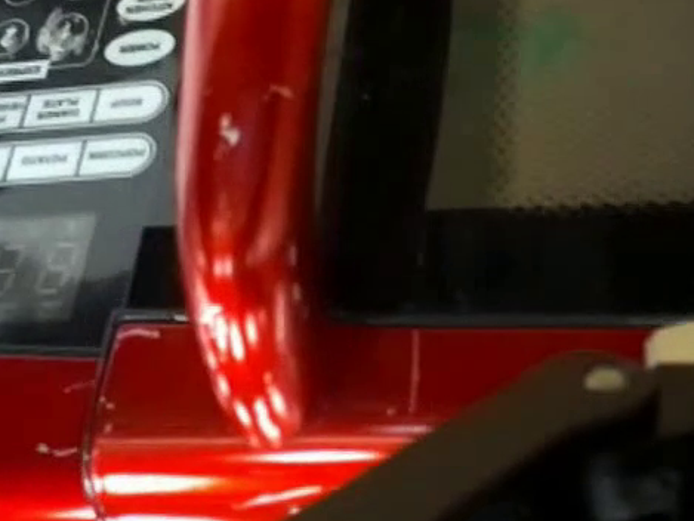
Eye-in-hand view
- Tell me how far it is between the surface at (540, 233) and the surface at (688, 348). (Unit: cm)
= 5.8
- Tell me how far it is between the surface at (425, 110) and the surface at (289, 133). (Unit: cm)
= 4.5
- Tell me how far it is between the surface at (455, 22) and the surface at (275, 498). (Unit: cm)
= 9.5
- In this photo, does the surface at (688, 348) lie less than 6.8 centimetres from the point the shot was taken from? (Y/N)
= N
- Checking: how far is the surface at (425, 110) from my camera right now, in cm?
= 20.8
